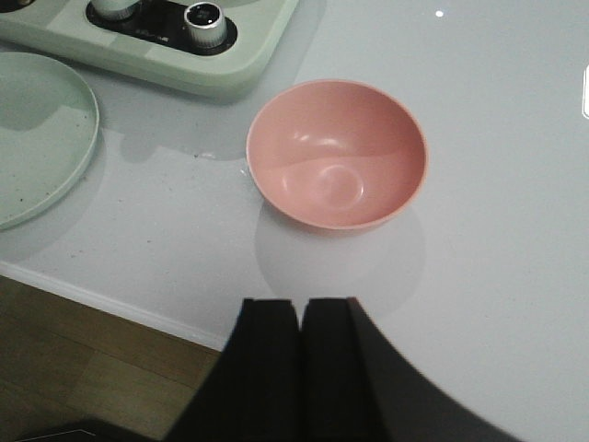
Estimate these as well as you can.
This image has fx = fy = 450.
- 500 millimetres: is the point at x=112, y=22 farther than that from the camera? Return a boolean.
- false
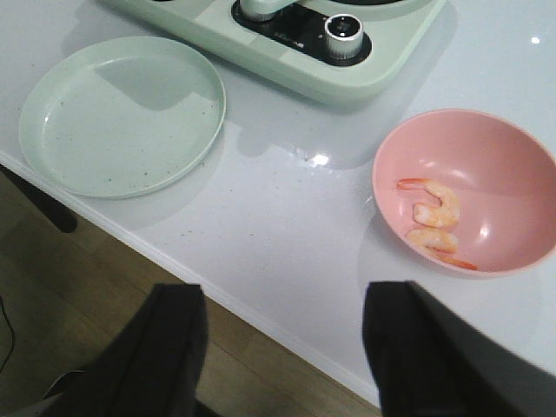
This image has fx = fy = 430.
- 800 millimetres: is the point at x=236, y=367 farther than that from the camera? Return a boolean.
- true
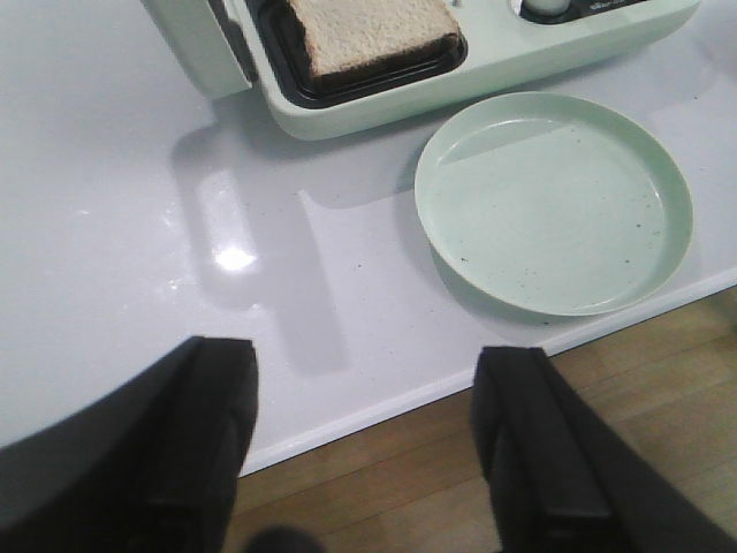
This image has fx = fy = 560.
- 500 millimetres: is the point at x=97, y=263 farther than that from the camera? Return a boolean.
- false
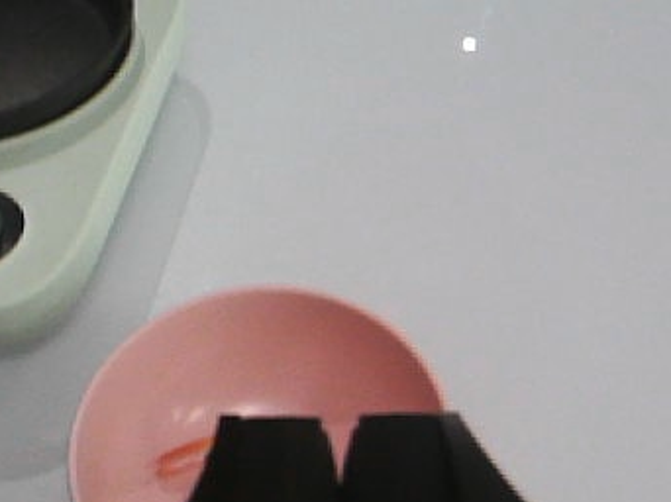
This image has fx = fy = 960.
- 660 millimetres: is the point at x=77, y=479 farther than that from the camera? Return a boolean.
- false
